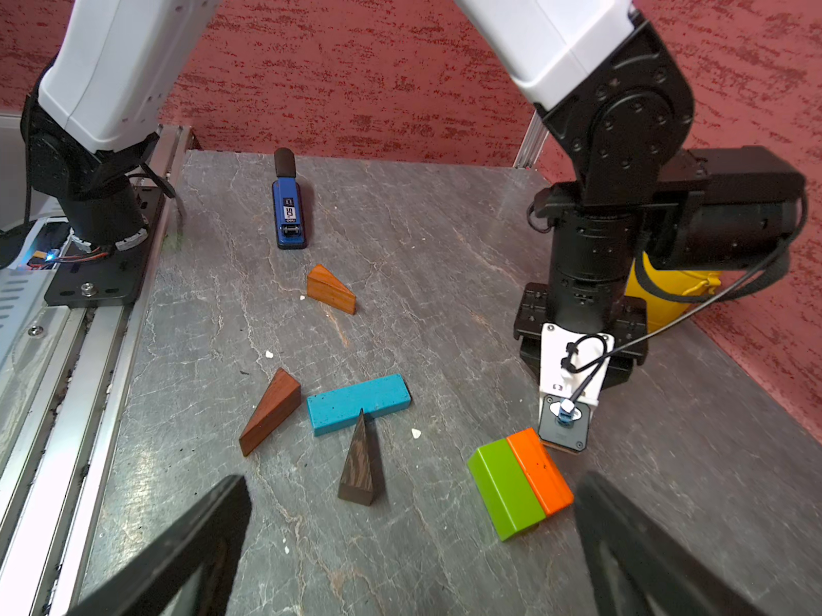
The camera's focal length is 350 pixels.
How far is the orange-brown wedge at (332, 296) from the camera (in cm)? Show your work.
Real span ≈ 6.4 cm
Edges: (308, 274), (352, 315)
Apparent span = √((352 − 308)² + (315 − 274)²) = 60 px
Distance = focal length × real span ÷ apparent span = 350 × 6.4 ÷ 60 = 37.3 cm
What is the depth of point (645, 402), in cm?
39.3
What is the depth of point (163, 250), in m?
0.404
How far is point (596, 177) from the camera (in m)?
0.203
